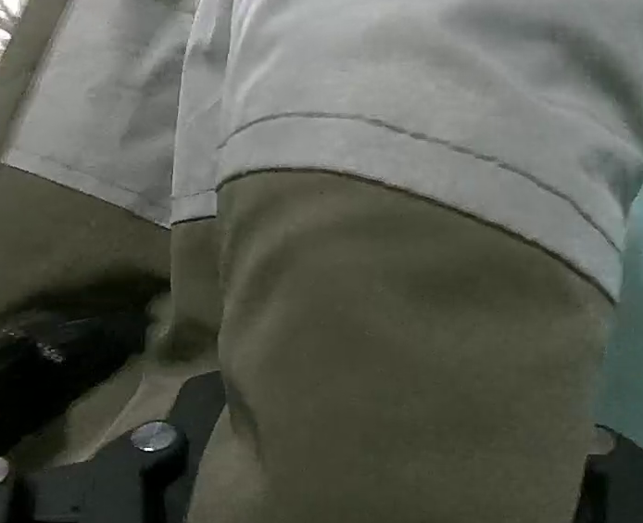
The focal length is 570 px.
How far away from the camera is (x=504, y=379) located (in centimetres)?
6.9

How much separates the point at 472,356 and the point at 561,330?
0.045ft

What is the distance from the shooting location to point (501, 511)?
0.212 feet

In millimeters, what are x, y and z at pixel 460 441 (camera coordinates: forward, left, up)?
(67, -17, -23)

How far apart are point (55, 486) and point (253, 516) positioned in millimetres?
37

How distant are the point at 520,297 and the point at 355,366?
0.076 ft

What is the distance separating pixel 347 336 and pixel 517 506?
1.23 inches

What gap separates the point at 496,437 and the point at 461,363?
0.011m

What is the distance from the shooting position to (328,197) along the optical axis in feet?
0.249

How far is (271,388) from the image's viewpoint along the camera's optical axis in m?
0.074

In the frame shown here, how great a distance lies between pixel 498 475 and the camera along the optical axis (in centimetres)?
6.6

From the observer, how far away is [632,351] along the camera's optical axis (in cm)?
22.6

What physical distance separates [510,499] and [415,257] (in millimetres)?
34

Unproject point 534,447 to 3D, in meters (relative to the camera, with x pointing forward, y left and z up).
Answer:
(0.068, -0.027, -0.025)

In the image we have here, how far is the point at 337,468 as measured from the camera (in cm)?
6.7

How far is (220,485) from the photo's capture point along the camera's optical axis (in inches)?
2.88

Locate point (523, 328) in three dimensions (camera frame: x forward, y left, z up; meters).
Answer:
(0.071, -0.026, -0.009)

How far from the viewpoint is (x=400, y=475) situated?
66 mm
